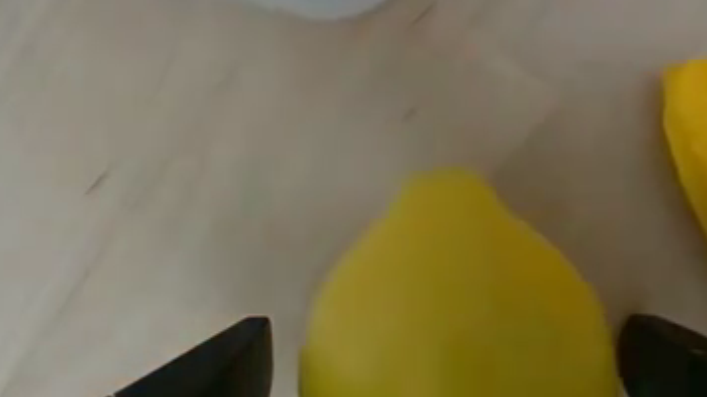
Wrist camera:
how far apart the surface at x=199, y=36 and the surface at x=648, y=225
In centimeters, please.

8.0 cm.

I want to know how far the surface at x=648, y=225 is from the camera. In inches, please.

3.9 in.

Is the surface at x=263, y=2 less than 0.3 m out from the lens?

Yes.

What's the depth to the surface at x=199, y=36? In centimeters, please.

11.1 cm.

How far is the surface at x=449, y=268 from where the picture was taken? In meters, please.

0.085 m.

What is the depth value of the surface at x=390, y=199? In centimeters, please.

10.7 cm.

